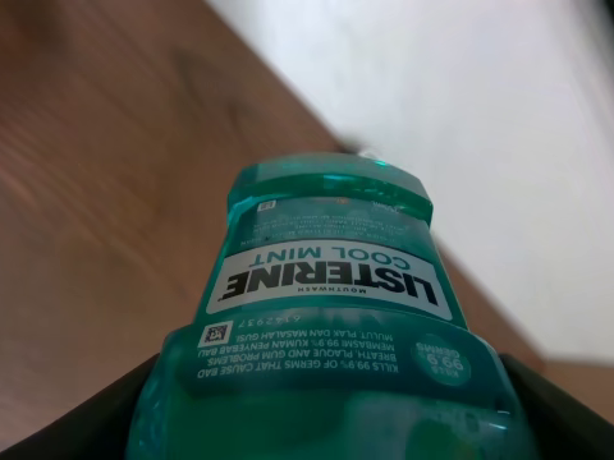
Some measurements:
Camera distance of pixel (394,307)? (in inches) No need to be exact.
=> 3 in
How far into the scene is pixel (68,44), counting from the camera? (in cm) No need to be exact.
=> 47 cm
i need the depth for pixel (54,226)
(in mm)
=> 436 mm
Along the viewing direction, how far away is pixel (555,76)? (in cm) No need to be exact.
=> 45 cm
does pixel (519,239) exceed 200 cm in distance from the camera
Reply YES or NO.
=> NO
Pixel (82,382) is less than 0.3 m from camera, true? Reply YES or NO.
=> NO
